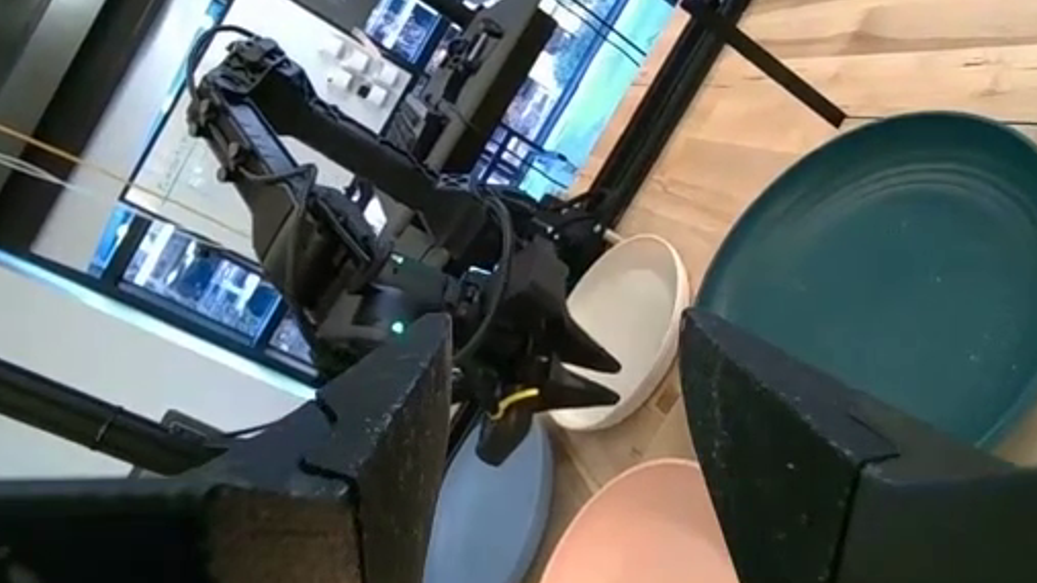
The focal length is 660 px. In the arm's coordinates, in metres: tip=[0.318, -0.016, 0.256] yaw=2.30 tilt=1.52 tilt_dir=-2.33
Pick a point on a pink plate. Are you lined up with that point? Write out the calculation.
Pink plate: pixel (643, 543)
Where the gripper would land if lowered straight down: below the picture
Gap right in the picture ≈ -0.185 m
Gap up in the picture ≈ 0.170 m
Picture right, in the arm's axes = (cos(yaw), sin(yaw)) = (cos(2.30), sin(2.30)) = (-0.666, 0.746)
Picture up, in the arm's axes = (-sin(yaw), cos(yaw)) = (-0.746, -0.666)
Move = gap right × picture right + gap up × picture up = -0.185 × (-0.666, 0.746) + 0.170 × (-0.746, -0.666) = (-0.004, -0.251) m
New position = tip + move = (0.318, -0.016) + (-0.004, -0.251) = (0.314, -0.267) m
Distance to move = √((-0.004)² + (-0.251)²) = 0.251 m
Lined up (within 0.02 m)? 0.251 ≥ 0.02, so no
